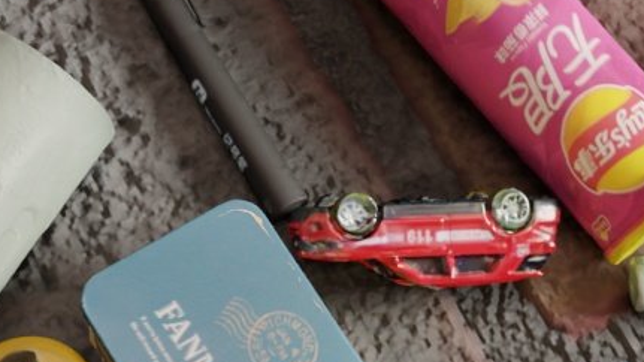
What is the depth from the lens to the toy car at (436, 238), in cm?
60.4
